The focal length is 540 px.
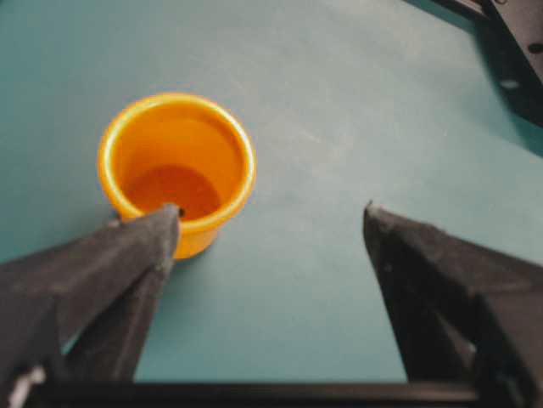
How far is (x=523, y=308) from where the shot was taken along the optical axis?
0.090m

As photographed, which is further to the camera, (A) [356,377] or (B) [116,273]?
(A) [356,377]

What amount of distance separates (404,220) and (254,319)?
12.5cm

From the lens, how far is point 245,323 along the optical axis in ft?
0.819

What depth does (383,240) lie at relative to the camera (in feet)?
0.472

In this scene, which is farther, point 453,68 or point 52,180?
point 453,68

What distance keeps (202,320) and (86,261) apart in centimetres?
14.3

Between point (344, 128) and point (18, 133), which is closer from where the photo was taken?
point (18, 133)

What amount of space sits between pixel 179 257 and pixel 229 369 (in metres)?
0.055

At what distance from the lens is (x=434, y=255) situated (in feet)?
0.376

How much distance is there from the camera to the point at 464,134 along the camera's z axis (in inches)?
12.47

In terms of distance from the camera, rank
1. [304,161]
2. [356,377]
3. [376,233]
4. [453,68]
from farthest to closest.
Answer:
[453,68], [304,161], [356,377], [376,233]

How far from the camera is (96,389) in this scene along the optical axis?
9.1 cm

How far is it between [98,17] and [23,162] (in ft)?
0.314

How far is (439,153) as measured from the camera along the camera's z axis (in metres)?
0.308

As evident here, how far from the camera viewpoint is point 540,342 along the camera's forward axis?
8.8 cm

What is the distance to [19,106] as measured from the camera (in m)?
0.268

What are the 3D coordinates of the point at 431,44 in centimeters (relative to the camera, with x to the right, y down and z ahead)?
(10.7, -9.8, 33.9)

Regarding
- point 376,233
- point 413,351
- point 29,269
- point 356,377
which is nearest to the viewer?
point 29,269

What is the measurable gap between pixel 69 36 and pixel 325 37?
14.6 cm

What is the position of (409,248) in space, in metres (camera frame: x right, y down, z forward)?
(0.034, 0.011, 0.125)

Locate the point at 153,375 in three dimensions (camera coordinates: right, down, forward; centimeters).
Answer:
(-4.7, 7.5, 23.3)
